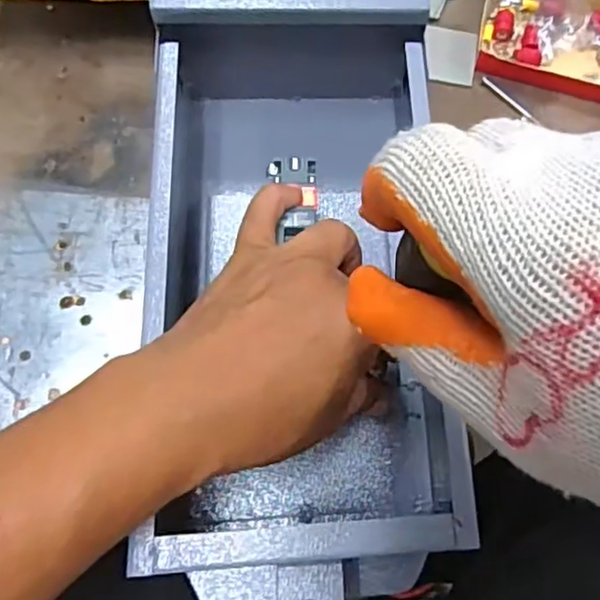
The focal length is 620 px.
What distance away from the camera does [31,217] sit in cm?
43.9

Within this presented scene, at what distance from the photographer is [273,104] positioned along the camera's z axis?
1.501 feet

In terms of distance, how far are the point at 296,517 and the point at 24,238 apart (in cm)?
26.9

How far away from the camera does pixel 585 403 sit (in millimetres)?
136

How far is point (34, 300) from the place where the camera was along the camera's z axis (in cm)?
42.4

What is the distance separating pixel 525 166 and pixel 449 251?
0.028m

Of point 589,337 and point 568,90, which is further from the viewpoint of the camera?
point 568,90

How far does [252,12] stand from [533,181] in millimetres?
269

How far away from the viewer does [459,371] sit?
0.171m

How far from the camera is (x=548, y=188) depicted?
140 mm

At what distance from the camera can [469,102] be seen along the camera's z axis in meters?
0.451

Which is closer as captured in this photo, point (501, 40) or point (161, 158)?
point (161, 158)

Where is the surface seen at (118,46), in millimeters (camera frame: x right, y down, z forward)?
(-138, -195, 477)

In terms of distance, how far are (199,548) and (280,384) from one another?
0.083m

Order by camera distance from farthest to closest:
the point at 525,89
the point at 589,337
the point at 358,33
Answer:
the point at 525,89 → the point at 358,33 → the point at 589,337

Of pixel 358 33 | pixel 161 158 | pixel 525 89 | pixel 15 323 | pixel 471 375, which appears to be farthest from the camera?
pixel 525 89

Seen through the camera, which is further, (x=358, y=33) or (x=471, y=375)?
(x=358, y=33)

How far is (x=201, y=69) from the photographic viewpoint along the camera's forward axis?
0.425 metres

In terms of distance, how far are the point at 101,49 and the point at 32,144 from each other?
3.62 inches

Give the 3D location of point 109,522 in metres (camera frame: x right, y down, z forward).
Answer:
(-0.066, 0.078, 0.237)

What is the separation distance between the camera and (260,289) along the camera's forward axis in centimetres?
28.8

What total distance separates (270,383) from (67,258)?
0.230 meters

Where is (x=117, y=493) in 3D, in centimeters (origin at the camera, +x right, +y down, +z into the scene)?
(-6.3, 6.7, 23.3)
